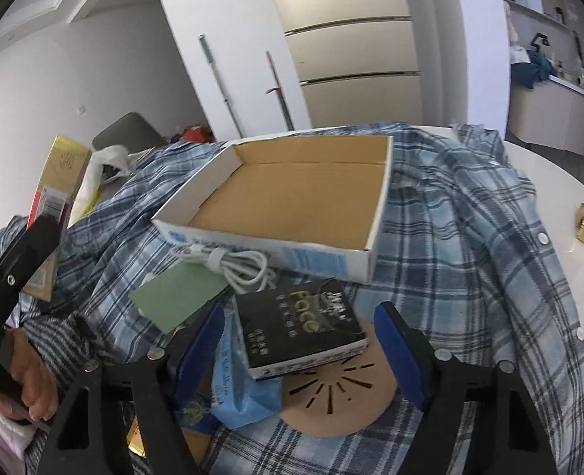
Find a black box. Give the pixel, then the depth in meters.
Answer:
(301, 328), 0.121 meters

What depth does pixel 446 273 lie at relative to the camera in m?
0.166

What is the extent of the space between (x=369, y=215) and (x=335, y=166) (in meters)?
0.104

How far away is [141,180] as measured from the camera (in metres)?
0.423

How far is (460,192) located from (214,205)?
289 mm

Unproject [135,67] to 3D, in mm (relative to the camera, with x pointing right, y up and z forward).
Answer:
(-1894, 2047, 1971)

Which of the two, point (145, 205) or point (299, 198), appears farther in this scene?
point (145, 205)

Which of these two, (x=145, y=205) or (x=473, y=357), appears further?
(x=145, y=205)

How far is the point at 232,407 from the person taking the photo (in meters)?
0.105

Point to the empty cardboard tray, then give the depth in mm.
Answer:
(297,195), 284 mm

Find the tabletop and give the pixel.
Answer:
(554,180)

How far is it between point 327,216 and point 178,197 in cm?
18.7

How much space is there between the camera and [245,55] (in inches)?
50.58

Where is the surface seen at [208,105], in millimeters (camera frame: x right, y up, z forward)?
(-642, 1014, 1620)

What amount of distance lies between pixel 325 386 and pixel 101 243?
1.328ft

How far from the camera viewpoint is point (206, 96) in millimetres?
1565

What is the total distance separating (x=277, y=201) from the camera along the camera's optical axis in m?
0.287

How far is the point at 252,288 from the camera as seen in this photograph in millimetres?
185

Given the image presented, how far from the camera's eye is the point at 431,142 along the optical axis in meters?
0.238

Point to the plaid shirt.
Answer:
(458, 228)

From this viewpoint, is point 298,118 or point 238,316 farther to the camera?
point 298,118
